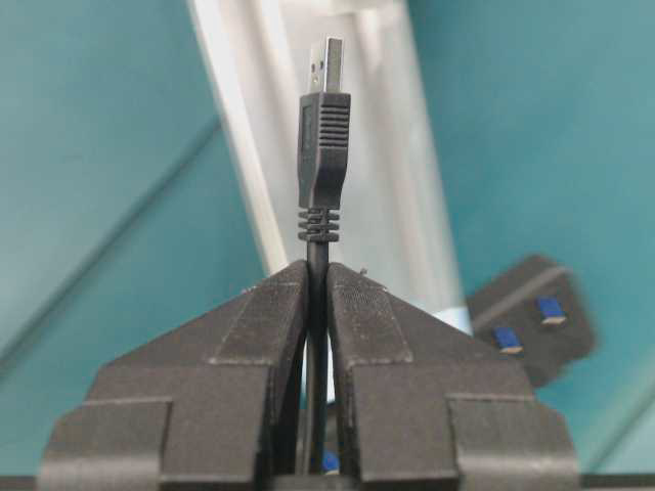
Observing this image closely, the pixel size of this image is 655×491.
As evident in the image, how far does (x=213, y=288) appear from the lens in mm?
244

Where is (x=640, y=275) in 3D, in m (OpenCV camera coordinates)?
(0.142, 0.009, 0.298)

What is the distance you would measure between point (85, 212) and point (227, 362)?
159 mm

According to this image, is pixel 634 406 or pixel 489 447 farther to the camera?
pixel 634 406

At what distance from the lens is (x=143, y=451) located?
0.227 feet

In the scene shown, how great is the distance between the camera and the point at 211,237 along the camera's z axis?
240 mm

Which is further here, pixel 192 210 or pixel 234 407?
pixel 192 210

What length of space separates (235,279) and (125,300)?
0.131 ft

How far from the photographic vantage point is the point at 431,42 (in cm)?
24.8

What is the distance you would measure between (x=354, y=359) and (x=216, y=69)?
6.25 inches

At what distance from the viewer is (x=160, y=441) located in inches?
2.77

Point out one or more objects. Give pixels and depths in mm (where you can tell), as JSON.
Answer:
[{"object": "USB cable", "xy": [321, 134]}, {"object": "black hub", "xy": [527, 317]}, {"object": "silver rail", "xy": [394, 194], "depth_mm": 249}]

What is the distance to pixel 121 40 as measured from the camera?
21.8cm

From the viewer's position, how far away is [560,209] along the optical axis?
0.281m

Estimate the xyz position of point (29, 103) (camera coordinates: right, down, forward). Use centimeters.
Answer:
(-9.6, -4.9, 21.6)

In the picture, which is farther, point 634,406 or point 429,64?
point 634,406

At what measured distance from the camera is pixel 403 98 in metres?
0.243

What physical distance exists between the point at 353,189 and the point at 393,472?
7.07 inches
